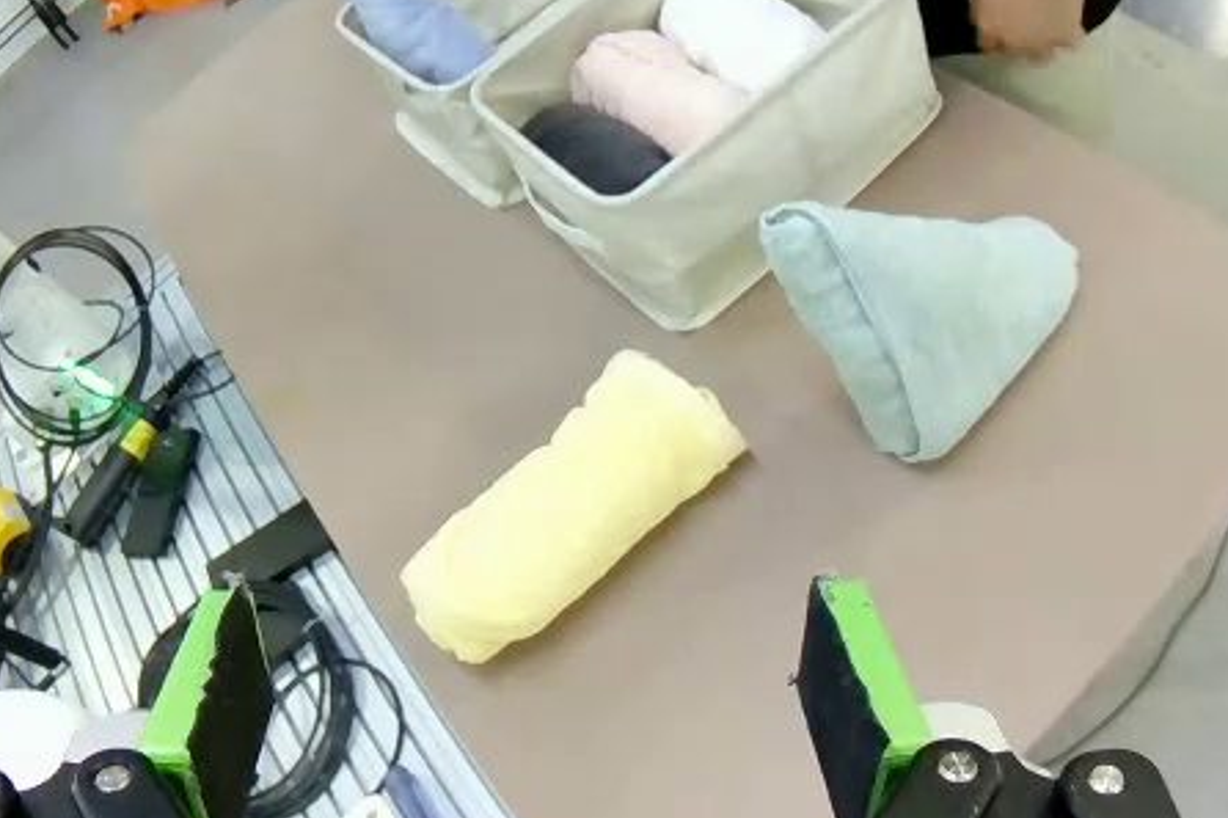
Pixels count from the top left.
Taking the pale teal towel at 932,315 as reference, does the yellow roll lie to the right or left of it in the picture?
left
With the gripper camera view in mind, would the yellow roll be narrower than 18 centimetres? True or false?
True.
To land on the yellow roll, should the pale teal towel at 932,315 move up or down on screen?
down
